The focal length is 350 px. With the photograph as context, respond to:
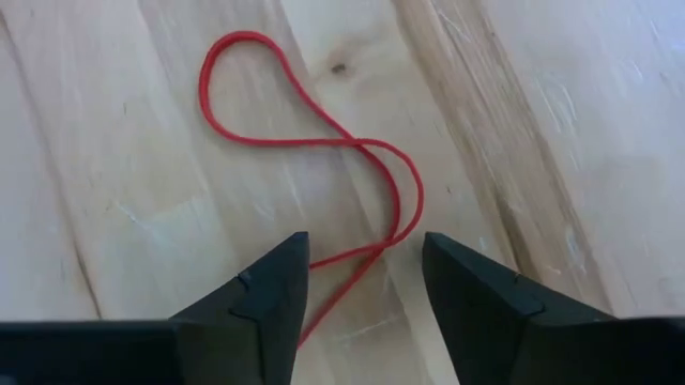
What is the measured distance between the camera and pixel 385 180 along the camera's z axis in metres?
0.096

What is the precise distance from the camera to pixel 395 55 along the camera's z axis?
0.313 feet

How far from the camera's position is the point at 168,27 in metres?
0.097

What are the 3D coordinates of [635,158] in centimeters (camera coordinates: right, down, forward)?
(8.0, -0.9, 9.4)

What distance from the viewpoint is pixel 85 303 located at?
9.9cm

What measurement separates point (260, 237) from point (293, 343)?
0.029 meters

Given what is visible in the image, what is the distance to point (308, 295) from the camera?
0.098 meters

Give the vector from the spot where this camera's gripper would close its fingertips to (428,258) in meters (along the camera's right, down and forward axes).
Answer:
(0.013, 0.000, -0.015)

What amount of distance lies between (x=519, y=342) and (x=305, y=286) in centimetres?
5.4

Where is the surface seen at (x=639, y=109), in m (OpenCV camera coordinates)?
(0.081, -0.022, 0.094)

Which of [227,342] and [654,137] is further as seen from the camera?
[654,137]

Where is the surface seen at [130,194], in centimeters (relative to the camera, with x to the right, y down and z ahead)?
(-6.0, 0.1, 9.9)

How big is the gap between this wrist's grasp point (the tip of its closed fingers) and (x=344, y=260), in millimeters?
15

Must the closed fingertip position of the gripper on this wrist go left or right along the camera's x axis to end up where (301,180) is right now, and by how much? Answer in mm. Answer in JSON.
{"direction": "left", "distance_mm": 21}

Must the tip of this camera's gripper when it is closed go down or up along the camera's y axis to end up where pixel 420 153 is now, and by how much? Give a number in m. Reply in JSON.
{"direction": "up", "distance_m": 0.029}

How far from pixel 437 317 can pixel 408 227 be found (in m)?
0.025

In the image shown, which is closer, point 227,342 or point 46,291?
point 227,342

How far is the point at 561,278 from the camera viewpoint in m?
0.096

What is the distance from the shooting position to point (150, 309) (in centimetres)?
9.9

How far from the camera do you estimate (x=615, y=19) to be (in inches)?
3.67

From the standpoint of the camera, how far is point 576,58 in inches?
3.70

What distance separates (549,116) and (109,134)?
0.402 ft

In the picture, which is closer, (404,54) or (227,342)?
(227,342)

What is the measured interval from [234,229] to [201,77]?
0.142 ft

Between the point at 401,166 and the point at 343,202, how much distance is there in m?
0.019
